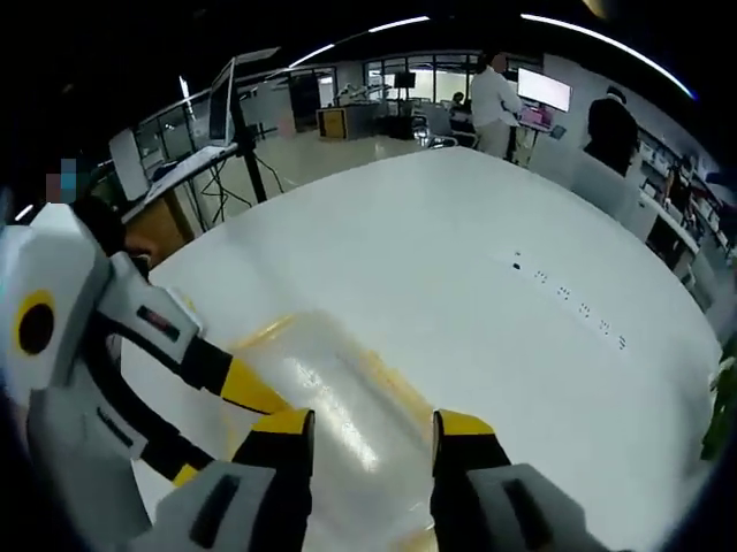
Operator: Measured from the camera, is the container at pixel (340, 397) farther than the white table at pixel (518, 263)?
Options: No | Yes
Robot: No
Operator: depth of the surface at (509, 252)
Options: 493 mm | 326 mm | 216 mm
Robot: 326 mm
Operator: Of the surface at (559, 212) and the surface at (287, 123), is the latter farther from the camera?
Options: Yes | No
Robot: Yes
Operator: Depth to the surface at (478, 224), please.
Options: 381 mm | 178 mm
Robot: 381 mm
